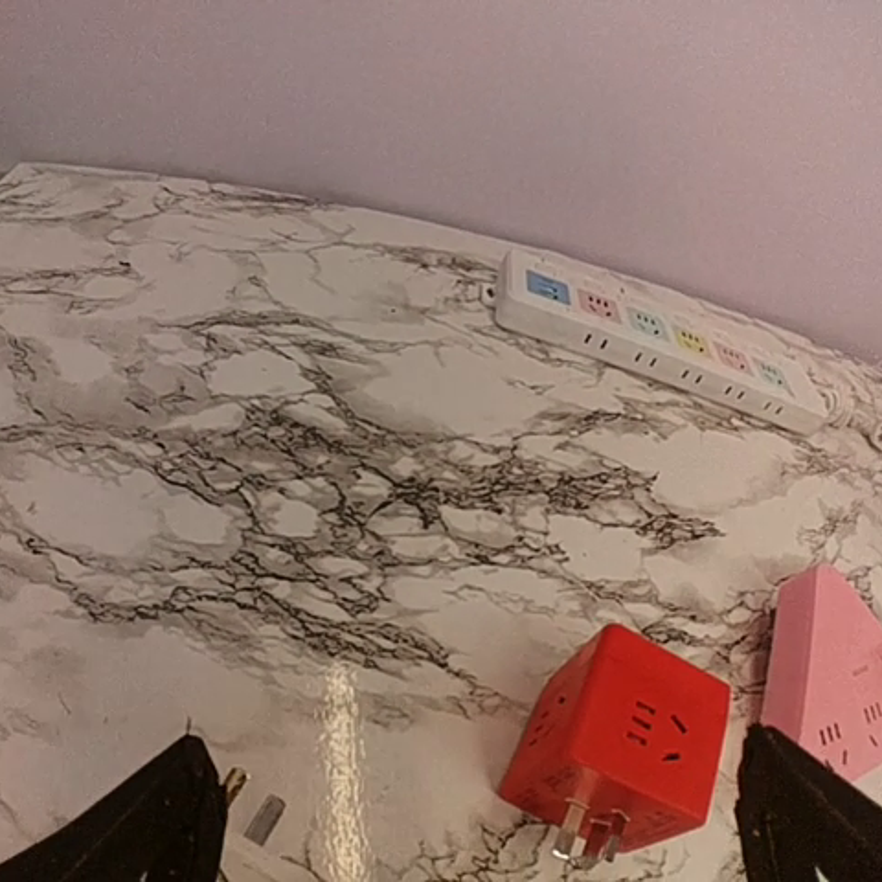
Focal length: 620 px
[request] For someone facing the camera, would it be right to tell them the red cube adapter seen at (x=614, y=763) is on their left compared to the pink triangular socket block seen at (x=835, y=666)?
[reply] no
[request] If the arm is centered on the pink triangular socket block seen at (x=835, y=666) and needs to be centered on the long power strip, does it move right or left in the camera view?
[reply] left
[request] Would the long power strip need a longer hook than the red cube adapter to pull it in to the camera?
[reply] yes
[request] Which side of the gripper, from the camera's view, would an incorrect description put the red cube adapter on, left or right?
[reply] left
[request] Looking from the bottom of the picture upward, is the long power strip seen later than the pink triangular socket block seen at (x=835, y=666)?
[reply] yes
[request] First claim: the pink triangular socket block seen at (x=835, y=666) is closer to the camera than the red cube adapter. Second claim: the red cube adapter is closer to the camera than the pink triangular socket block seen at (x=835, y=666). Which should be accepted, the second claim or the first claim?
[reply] the second claim
